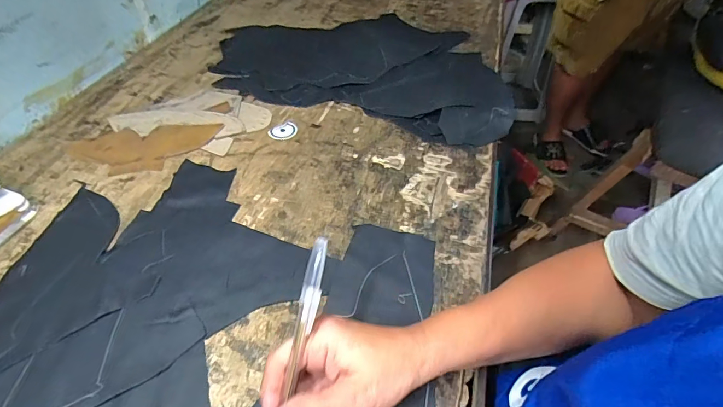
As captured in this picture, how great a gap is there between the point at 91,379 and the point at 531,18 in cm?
253.7

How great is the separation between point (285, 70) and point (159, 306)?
0.430 m

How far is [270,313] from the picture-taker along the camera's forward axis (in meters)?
0.359

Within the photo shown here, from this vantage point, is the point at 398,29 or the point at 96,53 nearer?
the point at 96,53

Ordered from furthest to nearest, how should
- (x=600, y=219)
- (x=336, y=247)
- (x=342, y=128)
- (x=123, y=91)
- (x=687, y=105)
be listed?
(x=600, y=219) → (x=687, y=105) → (x=123, y=91) → (x=342, y=128) → (x=336, y=247)

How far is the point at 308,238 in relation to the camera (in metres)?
0.417

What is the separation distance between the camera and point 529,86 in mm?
2145

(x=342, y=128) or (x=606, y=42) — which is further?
(x=606, y=42)

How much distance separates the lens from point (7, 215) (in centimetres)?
40.6

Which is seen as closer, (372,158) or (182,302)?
(182,302)

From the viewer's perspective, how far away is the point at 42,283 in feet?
1.212

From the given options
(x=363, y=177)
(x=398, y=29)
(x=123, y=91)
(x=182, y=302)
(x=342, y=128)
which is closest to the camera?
(x=182, y=302)

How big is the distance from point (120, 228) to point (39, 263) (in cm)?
7.5

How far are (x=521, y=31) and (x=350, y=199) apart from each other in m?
2.216

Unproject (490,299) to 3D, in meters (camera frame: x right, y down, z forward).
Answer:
(0.102, 0.076, 0.311)

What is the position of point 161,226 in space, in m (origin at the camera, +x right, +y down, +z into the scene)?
(-0.217, 0.025, 0.426)

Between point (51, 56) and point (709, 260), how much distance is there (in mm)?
771

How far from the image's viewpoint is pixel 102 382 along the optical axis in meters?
0.310

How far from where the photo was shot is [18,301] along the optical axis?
1.175 ft

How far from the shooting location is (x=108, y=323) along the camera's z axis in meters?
0.344

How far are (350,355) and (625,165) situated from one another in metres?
1.135

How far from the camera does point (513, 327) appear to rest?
0.959 ft

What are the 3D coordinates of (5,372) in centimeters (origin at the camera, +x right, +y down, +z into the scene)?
(-28.6, 13.6, 31.6)
